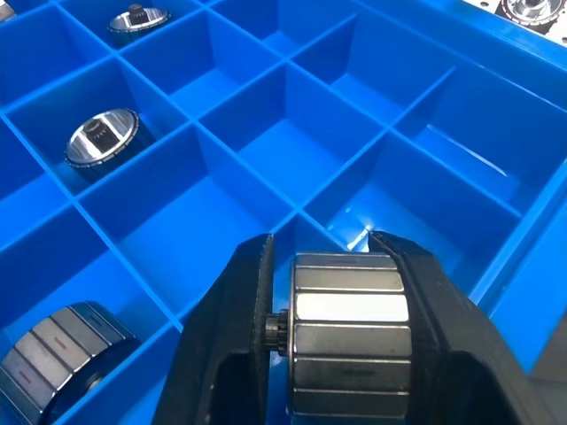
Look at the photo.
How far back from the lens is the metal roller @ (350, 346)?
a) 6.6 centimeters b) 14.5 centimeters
a

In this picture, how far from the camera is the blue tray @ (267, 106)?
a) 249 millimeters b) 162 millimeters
b

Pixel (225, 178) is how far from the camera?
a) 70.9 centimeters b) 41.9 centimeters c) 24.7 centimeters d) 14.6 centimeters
d

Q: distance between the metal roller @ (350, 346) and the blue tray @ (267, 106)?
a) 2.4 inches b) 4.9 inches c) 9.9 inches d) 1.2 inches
b

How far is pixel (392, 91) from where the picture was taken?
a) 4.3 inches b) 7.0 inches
b

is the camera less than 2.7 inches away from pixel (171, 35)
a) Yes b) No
b

